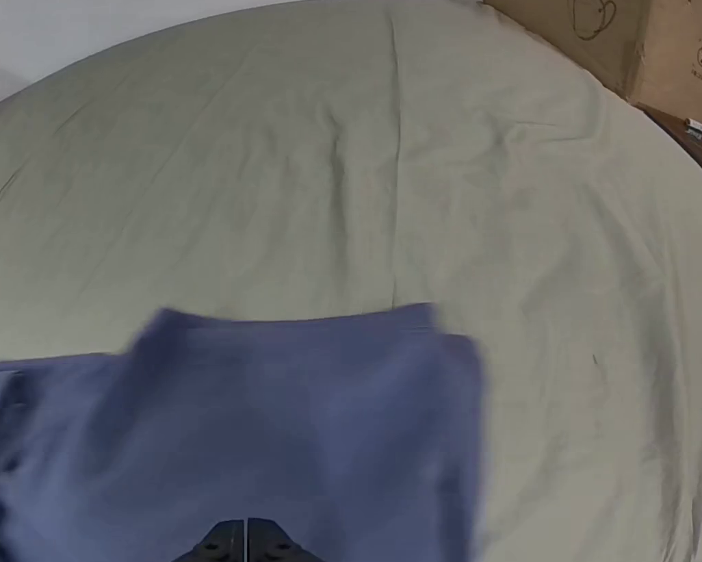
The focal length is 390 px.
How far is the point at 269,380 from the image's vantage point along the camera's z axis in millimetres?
192

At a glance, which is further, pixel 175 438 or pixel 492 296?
pixel 492 296

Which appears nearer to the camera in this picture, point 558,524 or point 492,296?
point 558,524

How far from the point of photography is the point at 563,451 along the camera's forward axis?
181 mm

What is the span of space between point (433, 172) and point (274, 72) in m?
0.30

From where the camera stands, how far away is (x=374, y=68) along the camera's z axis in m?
0.47

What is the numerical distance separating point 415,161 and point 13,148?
0.62 metres

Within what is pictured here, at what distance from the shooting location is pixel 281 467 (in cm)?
16.5

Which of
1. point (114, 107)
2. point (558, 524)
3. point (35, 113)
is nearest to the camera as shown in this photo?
point (558, 524)

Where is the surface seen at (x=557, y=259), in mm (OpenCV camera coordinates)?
(151, -22, 266)

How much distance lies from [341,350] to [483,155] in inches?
9.51

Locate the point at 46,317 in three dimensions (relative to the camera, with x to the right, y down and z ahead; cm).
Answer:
(-22.8, 1.8, 23.2)

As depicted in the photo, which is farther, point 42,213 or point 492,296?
point 42,213

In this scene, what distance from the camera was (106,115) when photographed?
0.46 meters

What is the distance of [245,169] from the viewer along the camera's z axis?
0.33 meters

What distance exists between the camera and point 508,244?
271 millimetres

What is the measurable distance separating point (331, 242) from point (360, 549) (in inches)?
7.46

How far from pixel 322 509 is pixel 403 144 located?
0.30m

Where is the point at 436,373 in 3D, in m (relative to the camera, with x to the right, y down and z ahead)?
(0.045, 0.045, 0.193)

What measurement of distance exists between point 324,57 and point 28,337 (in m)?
0.51

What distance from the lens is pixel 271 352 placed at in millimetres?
205

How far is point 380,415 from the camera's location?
0.586 feet

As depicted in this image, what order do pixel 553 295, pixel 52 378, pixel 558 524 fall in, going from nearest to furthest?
pixel 558 524 < pixel 52 378 < pixel 553 295
